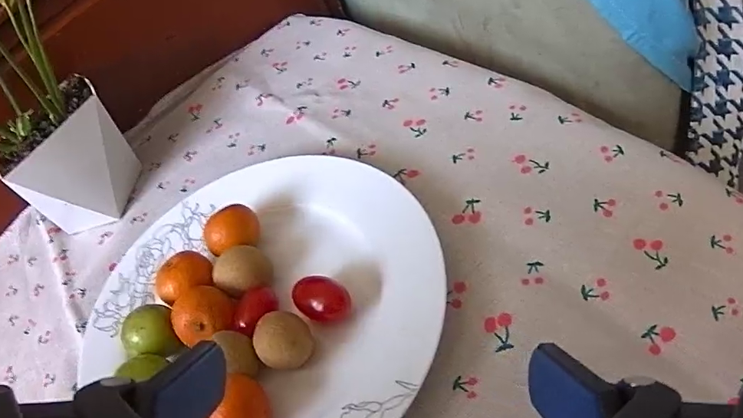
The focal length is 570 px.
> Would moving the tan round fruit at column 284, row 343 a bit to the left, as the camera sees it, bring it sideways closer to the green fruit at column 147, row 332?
yes
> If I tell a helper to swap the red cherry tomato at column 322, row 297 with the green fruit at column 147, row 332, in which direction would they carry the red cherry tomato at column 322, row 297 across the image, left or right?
left
